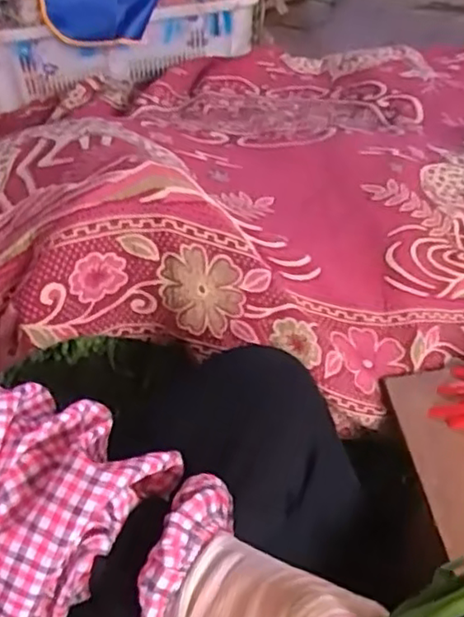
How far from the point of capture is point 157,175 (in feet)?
2.004

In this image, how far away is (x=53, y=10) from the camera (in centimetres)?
129.2

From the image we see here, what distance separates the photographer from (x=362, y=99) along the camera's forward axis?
1.245 meters

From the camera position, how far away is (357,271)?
0.738 meters

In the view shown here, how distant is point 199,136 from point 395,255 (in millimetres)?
327

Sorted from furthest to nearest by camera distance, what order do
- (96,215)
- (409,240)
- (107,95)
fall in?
(107,95)
(409,240)
(96,215)

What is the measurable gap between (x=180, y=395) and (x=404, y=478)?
1.444 ft

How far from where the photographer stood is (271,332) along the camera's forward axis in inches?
25.43

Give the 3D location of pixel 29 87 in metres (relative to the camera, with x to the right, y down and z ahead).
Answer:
(-0.430, -0.469, 1.381)

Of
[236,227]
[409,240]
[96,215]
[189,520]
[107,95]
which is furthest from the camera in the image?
[107,95]

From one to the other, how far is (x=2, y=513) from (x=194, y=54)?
1.253 metres

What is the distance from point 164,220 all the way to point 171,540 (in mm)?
341

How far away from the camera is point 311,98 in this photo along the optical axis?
4.322 feet

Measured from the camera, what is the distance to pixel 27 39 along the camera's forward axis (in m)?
1.304

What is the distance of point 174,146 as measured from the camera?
840 millimetres

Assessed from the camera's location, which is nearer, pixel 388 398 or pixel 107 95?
pixel 388 398

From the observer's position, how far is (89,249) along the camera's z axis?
57.5 cm

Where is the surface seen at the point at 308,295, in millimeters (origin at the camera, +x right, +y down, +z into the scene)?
(83, -14, 712)

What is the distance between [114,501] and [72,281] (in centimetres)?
27.3

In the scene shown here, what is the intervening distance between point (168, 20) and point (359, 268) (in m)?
0.862

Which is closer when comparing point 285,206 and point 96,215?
point 96,215

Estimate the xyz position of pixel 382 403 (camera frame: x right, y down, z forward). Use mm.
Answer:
(160, 101, 697)

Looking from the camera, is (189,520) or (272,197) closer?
(189,520)
